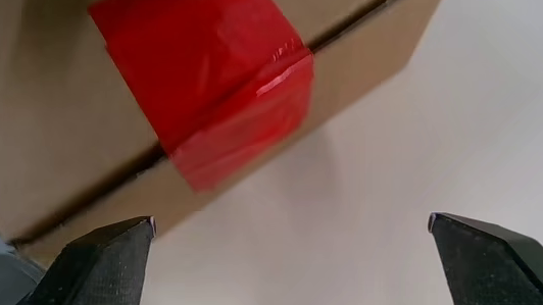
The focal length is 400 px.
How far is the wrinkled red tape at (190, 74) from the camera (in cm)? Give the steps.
True span ≈ 4.5 cm
Opposite edges: (139, 104), (286, 19)
Span in the image = √((286 − 139)² + (104 − 19)²) = 170 px
Distance = focal length × true span / span in the image = 400 × 4.5 / 170 = 10.6 cm
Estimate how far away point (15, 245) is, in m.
0.105
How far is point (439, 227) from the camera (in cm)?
9.9
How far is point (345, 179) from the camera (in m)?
0.158
